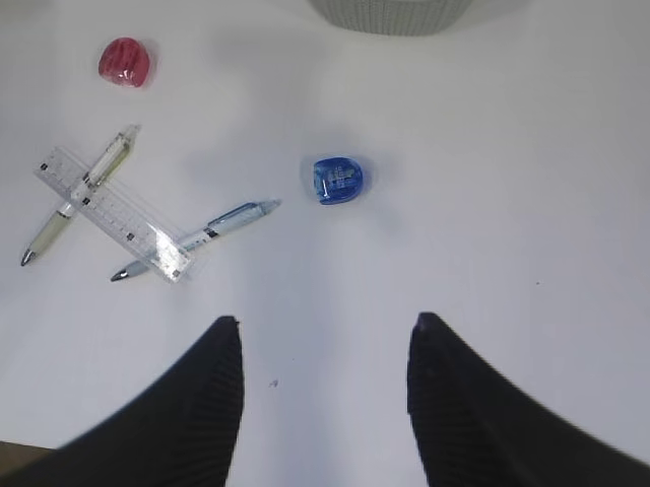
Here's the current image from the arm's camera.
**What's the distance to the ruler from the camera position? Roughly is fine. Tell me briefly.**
Depth: 43 cm.

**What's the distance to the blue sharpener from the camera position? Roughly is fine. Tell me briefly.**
Depth: 40 cm.

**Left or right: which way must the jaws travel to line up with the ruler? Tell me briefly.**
Left for the ruler.

